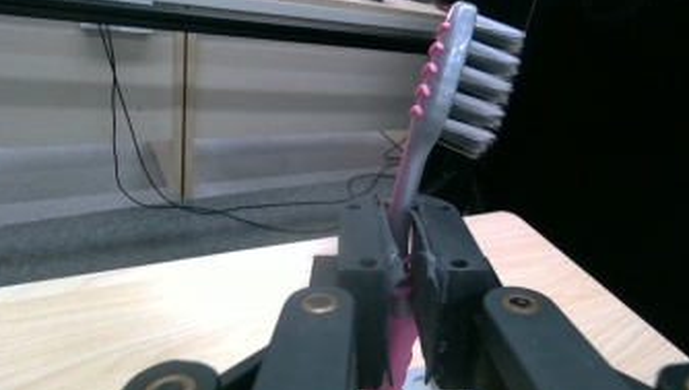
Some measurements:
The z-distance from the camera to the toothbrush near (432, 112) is 0.09 m.
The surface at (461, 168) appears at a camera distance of 1.59 m.
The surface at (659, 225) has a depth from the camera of 1.16 m.
